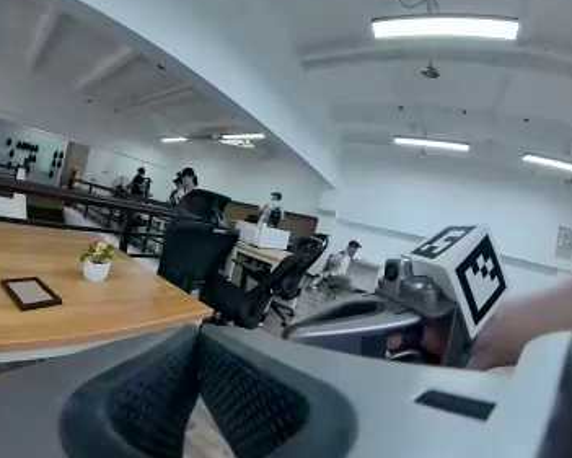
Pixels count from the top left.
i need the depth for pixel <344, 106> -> 4207 mm.
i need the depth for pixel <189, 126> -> 5258 mm.
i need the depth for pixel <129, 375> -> 58 mm.
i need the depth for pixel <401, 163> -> 5079 mm.
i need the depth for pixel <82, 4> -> 754 mm.
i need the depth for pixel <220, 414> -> 88 mm.
